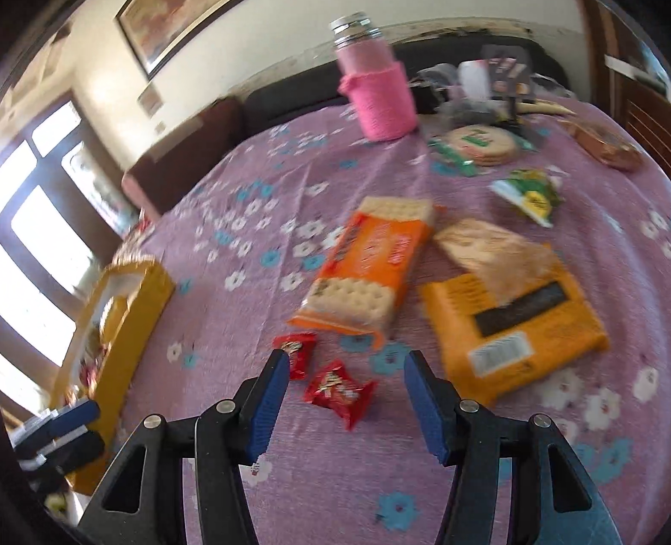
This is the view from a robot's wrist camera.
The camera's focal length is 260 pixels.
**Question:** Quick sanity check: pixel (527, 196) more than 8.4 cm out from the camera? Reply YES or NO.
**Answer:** YES

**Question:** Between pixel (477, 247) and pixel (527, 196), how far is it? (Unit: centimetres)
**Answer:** 6.3 cm or so.

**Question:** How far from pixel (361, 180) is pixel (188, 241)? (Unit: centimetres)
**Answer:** Roughly 25.8 cm in a straight line.

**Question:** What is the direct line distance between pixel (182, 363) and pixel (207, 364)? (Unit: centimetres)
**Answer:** Close to 3.7 cm.

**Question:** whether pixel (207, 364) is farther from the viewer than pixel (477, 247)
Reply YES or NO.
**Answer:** YES

